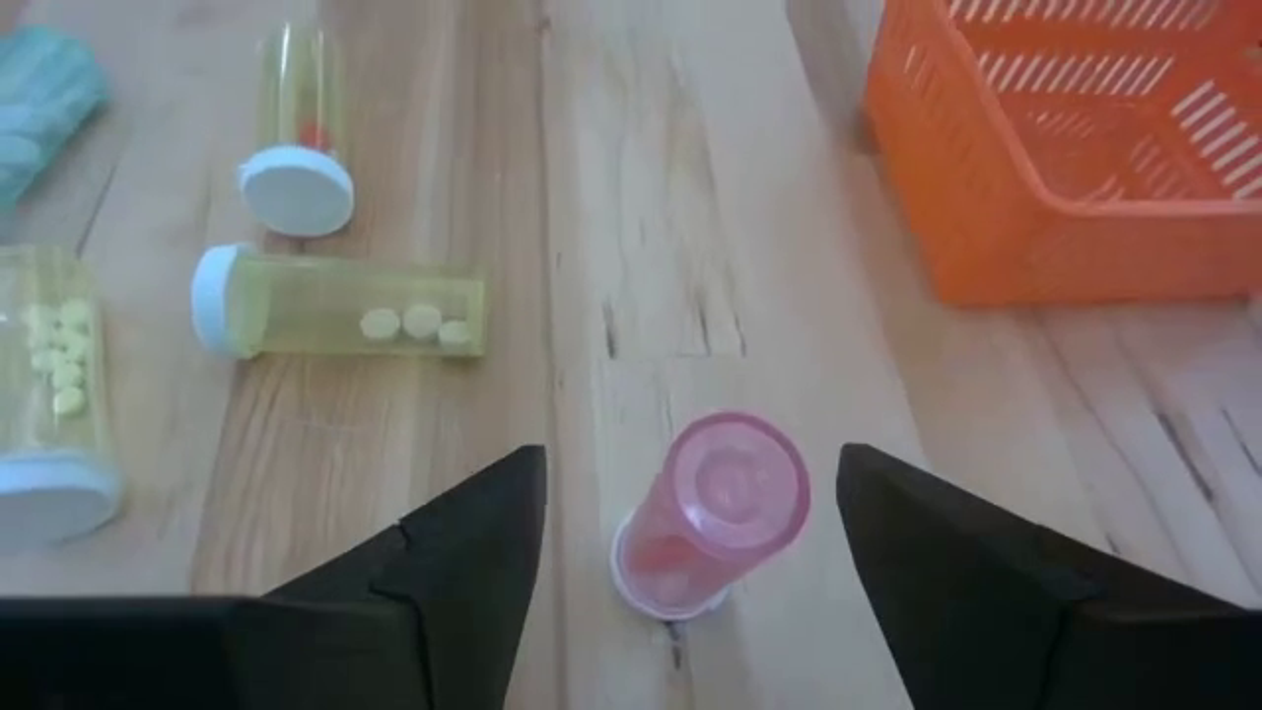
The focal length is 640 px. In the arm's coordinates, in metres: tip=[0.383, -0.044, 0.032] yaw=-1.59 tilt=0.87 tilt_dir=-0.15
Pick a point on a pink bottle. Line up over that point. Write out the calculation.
Pink bottle: pixel (720, 515)
Going straight down, the gripper lands at: (694, 466)
Gap right in the image ≈ 0.000 m
Gap up in the image ≈ -0.013 m
Image right, in the arm's axes = (cos(yaw), sin(yaw)) = (cos(-1.59), sin(-1.59)) = (-0.019, -1.000)
Image up, in the arm's axes = (-sin(yaw), cos(yaw)) = (1.000, -0.019)
Move = gap right · image right + gap up · image up = 0.000 · (-0.019, -1.000) + (-0.013) · (1.000, -0.019) = (-0.013, 0.000) m
New position = tip + move = (0.383, -0.044) + (-0.013, 0.000) = (0.370, -0.044) m
Distance to move = √((-0.013)² + 0.000²) = 0.013 m
Already lined up (within 0.02 m)? 0.013 < 0.02, so yes
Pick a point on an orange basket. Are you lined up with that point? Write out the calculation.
Orange basket: pixel (1067, 109)
Going straight down, the gripper lands at: (694, 466)
Gap right in the image ≈ 0.163 m
Gap up in the image ≈ 0.163 m
Image right, in the arm's axes = (cos(yaw), sin(yaw)) = (cos(-1.59), sin(-1.59)) = (-0.019, -1.000)
Image up, in the arm's axes = (-sin(yaw), cos(yaw)) = (1.000, -0.019)
Move = gap right · image right + gap up · image up = 0.163 · (-0.019, -1.000) + 0.163 · (1.000, -0.019) = (0.160, -0.166) m
New position = tip + move = (0.383, -0.044) + (0.160, -0.166) = (0.543, -0.210) m
Distance to move = √(0.160² + (-0.166)²) = 0.231 m
Lined up (within 0.02 m)? 0.231 ≥ 0.02, so no
